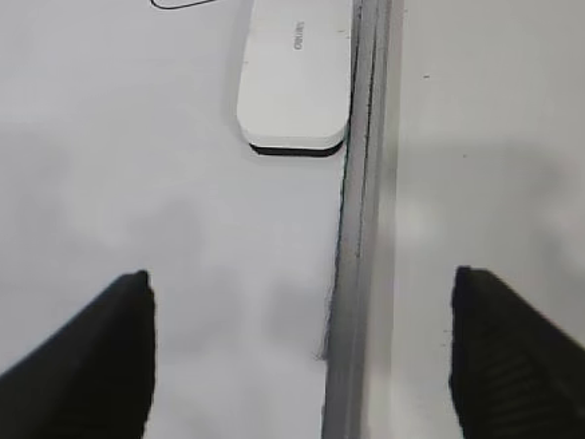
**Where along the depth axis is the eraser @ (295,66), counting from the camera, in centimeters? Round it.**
40 centimeters

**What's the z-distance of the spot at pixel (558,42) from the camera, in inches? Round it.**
17 inches

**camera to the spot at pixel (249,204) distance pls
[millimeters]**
361 millimeters

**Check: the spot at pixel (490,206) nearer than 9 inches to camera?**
No

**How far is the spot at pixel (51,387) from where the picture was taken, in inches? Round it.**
3 inches

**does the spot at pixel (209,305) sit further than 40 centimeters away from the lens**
No

